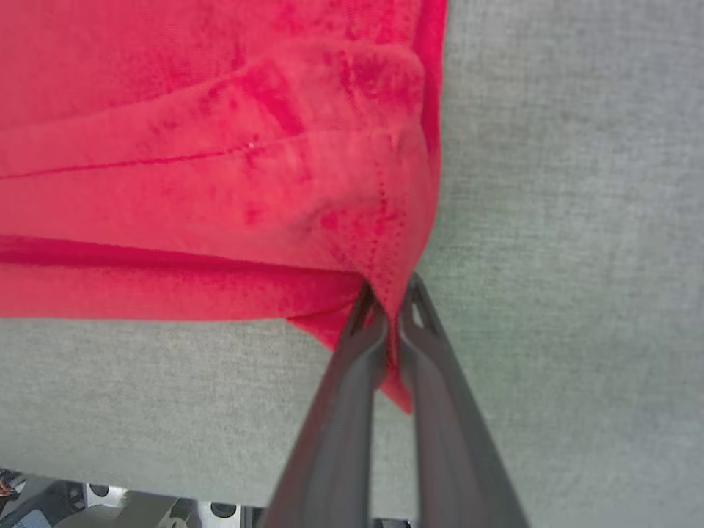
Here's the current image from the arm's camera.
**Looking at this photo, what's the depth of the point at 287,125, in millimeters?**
94mm.

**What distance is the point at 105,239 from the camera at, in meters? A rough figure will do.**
0.12m.

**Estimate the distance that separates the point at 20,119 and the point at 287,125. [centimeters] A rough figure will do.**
8cm.

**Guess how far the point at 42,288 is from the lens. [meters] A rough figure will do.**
0.12m.

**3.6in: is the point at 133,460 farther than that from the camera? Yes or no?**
Yes.

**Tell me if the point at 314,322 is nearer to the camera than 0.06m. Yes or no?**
No.

